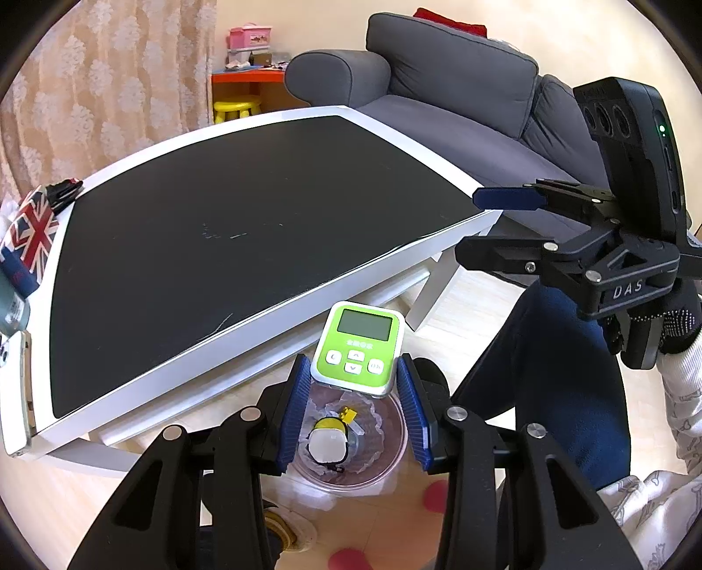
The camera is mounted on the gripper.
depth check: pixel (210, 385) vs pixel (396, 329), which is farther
pixel (210, 385)

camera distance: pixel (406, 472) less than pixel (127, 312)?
nope

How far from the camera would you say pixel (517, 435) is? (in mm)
68

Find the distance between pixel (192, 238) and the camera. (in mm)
263

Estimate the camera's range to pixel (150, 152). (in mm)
387

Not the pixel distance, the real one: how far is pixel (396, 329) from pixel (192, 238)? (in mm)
257

